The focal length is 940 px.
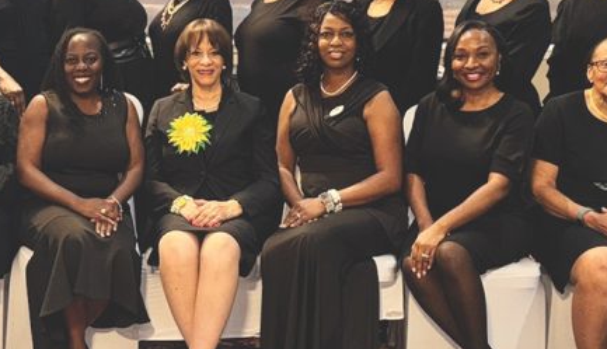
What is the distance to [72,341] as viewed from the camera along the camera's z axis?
2925 mm

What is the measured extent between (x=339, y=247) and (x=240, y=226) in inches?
12.7

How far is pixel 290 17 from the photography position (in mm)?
3517

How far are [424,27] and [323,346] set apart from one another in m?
1.24

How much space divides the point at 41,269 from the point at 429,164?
1.32 metres

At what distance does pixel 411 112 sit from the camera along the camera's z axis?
3540 mm

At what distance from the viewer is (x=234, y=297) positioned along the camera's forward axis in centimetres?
300

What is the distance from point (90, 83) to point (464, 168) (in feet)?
4.15

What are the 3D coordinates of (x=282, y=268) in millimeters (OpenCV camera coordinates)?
(-70, 290, 2970)

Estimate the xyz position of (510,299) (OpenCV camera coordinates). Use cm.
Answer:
(64, 39, 313)

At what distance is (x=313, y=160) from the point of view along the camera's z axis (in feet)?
10.6

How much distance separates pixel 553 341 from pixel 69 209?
1604mm

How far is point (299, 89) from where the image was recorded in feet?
10.8

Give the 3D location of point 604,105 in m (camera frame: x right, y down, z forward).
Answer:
(0.96, -0.23, 3.21)

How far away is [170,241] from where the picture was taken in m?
2.95

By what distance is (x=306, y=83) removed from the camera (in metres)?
3.27

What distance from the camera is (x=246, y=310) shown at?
309cm

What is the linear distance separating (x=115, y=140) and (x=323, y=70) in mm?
749
